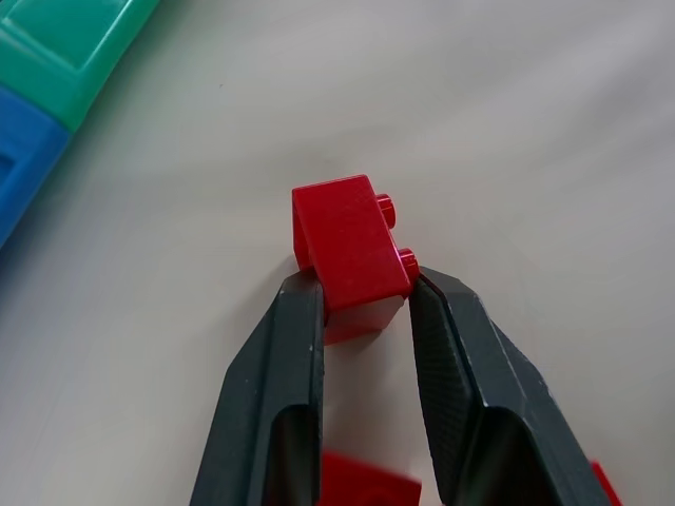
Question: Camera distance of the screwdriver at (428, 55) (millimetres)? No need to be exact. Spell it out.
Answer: not in this picture

Question: How far does the camera sit from the surface at (234, 305) (millimetres)? No need to be exact. Spell it out.
Answer: one hundred twenty millimetres

Question: Find the depth of the red block at (350, 244). [millimetres] No need to be exact. Spell it out.
Answer: ninety-one millimetres

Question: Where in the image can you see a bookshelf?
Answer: not visible

